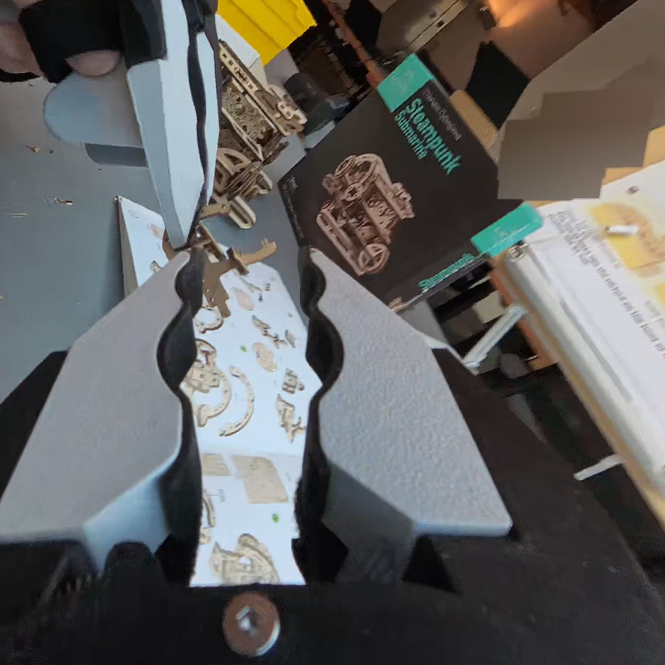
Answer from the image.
[request] Tell me how far into the scene the surface at column 423, row 572 sits, measured from the camera.
[reply] 2.7 in
[request] does the surface at column 337, row 408 sit further than 1.6 in away from the lens
True or false?
[reply] true
[request] In terms of distance from the camera, does the surface at column 393, row 178 exceed the surface at column 347, row 293? True or false?
[reply] true
